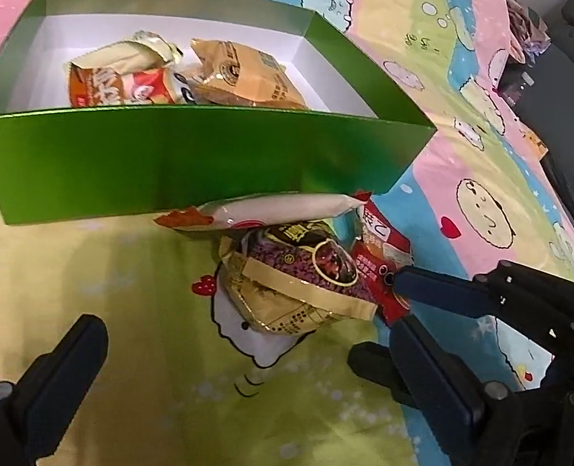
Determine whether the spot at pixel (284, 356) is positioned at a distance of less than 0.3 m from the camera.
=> yes
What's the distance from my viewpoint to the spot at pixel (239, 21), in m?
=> Along the camera's viewing axis, the spot at pixel (239, 21) is 0.283 m out.
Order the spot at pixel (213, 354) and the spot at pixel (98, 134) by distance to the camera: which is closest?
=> For the spot at pixel (213, 354) versus the spot at pixel (98, 134), closer to the camera is the spot at pixel (98, 134).
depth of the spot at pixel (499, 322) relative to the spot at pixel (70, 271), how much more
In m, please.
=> The range offset of the spot at pixel (499, 322) beyond the spot at pixel (70, 271) is 0.095 m.
